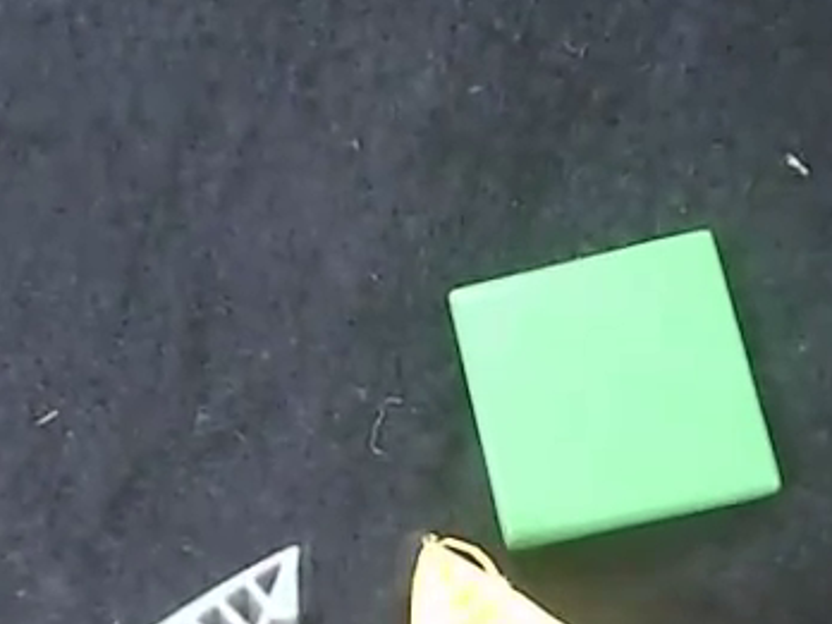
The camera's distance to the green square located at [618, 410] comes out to 13.8 cm.
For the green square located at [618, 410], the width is 3.5 cm.
